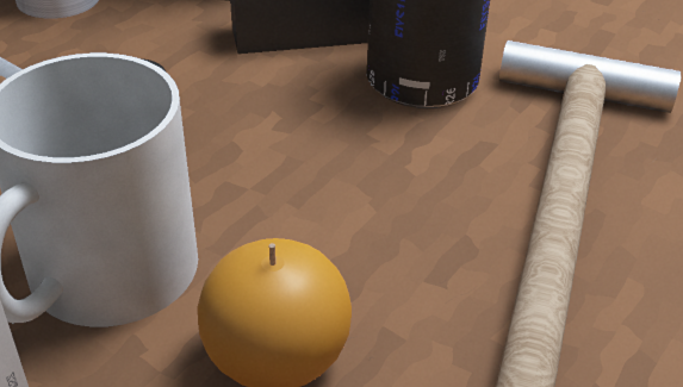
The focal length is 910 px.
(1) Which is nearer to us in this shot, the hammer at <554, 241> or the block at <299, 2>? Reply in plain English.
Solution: Between the hammer at <554, 241> and the block at <299, 2>, the one more in the foreground is the hammer.
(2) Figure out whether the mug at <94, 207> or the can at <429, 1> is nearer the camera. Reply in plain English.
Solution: Of the two, the can at <429, 1> and the mug at <94, 207>, the one nearest the camera is the mug.
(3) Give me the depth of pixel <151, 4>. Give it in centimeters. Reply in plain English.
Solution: In this image, the depth of pixel <151, 4> is roughly 66.9 centimeters.
